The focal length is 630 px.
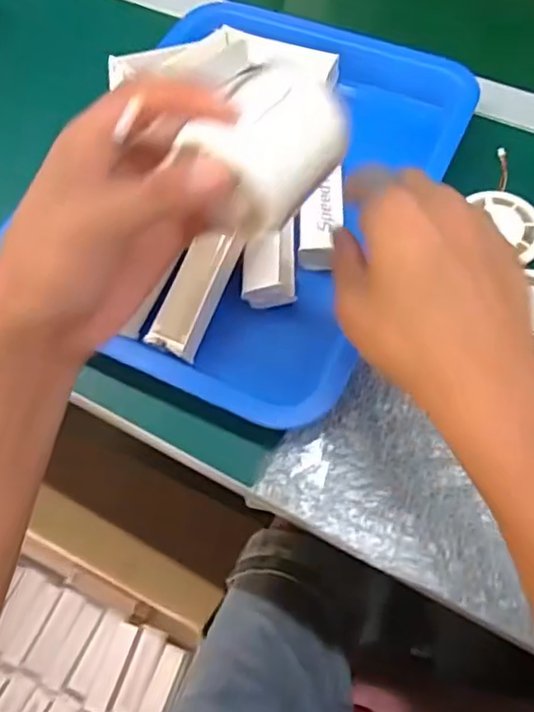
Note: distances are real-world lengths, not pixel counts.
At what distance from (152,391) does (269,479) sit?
0.089 metres

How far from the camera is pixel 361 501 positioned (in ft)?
1.218

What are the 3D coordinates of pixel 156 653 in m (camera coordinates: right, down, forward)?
(-0.139, 0.374, 0.837)

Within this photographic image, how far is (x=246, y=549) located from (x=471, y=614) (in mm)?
377

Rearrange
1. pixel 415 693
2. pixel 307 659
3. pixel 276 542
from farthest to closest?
pixel 415 693 → pixel 276 542 → pixel 307 659

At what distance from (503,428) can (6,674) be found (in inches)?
32.80

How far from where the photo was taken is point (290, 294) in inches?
16.60

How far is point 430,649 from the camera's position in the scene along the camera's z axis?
96.5cm

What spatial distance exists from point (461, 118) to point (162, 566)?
548 mm

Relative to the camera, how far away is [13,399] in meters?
0.291

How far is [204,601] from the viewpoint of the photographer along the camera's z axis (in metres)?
0.705

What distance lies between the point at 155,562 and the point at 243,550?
0.100 meters

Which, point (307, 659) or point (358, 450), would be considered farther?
point (307, 659)

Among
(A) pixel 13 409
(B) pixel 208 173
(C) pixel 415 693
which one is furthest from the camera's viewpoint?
(C) pixel 415 693

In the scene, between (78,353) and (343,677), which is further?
(343,677)

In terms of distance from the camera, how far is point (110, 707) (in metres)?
0.821

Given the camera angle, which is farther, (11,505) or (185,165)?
(11,505)

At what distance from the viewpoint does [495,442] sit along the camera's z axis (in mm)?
243

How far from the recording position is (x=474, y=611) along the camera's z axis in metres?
0.336

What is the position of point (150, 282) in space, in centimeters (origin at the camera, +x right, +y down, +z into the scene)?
(-5.7, -3.6, 30.7)

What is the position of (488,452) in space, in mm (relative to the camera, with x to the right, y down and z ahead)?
(87, 37, 245)

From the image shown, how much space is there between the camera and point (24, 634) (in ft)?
2.917

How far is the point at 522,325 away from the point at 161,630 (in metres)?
0.737
